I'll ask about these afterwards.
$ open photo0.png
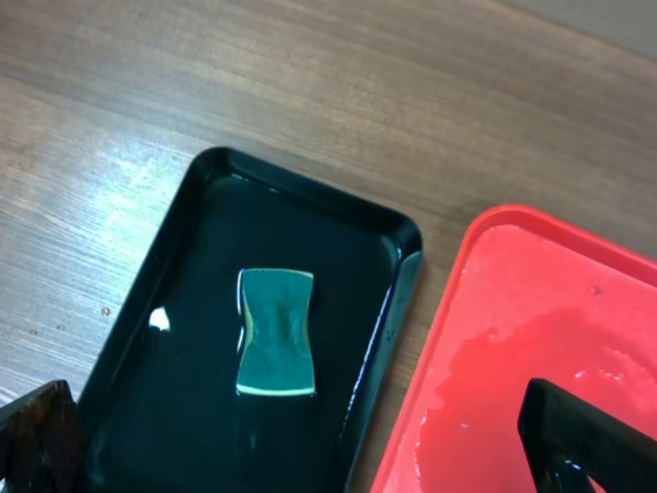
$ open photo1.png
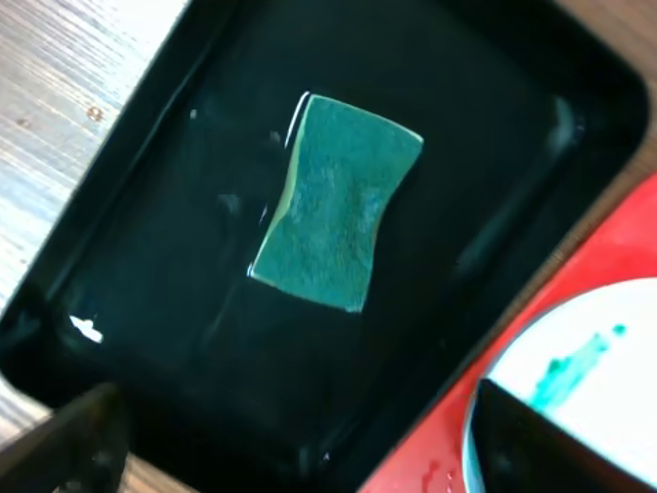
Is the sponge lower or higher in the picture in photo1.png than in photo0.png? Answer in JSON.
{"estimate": "higher"}
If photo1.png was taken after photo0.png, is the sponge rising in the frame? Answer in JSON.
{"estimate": "yes"}
